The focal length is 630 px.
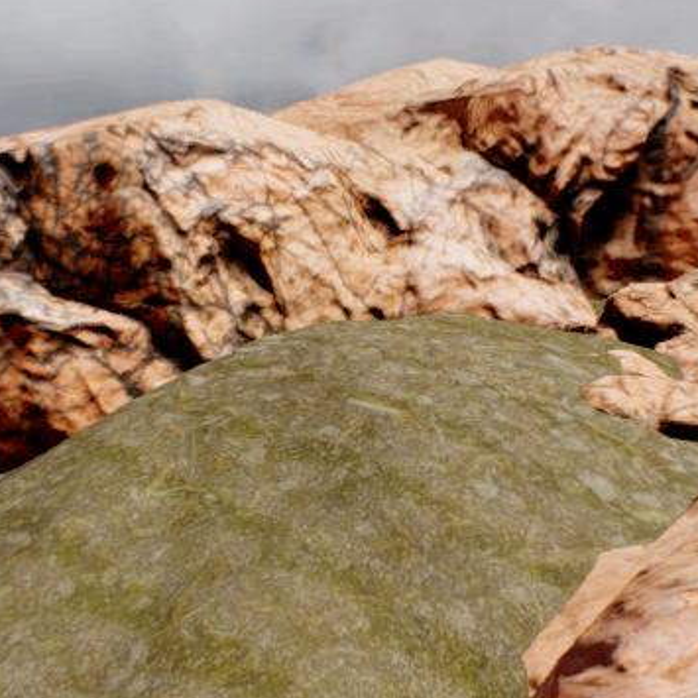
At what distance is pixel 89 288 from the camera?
26845mm

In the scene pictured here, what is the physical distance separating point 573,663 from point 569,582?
880 centimetres

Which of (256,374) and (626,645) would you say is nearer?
(626,645)

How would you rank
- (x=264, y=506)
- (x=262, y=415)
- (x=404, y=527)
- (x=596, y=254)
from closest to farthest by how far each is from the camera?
1. (x=404, y=527)
2. (x=264, y=506)
3. (x=262, y=415)
4. (x=596, y=254)

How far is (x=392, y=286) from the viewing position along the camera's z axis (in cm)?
3195

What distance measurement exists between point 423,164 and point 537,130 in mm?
6894

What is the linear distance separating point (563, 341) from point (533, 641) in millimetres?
16749

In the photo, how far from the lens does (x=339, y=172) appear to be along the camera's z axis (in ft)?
107

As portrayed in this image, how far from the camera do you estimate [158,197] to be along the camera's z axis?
1058 inches

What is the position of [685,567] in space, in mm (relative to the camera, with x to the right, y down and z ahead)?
(3386, 2191, 6187)

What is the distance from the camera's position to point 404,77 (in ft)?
156

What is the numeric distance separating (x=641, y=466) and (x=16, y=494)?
18.3 meters

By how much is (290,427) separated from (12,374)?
1228 centimetres

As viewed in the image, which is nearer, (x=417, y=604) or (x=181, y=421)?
(x=417, y=604)

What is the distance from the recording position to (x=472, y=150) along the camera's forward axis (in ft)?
126

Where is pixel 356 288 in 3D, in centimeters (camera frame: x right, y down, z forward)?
(44, -302, 3108)

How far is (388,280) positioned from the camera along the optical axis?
105 ft

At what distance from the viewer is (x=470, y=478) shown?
16.3 m

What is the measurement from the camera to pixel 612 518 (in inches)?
594

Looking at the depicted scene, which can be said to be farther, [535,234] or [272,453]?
[535,234]

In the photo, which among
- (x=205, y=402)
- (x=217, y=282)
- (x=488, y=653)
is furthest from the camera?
(x=217, y=282)

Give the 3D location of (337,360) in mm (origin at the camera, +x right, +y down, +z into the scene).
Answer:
(-390, 425, 22951)

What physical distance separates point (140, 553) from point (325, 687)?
21.7ft
